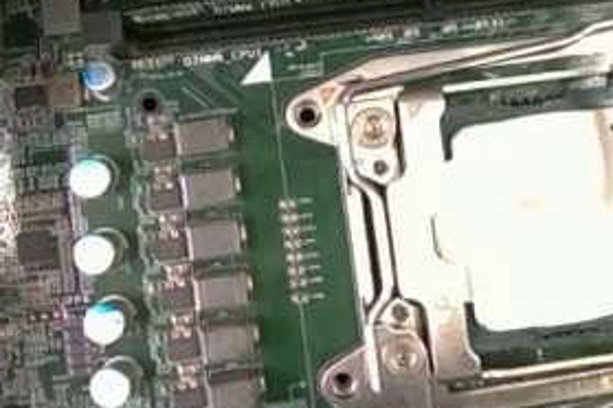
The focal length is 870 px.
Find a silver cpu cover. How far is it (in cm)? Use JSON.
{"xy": [548, 205], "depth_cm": 17.6}
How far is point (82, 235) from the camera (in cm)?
17.7
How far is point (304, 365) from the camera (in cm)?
17.8
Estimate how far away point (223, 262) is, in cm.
17.6
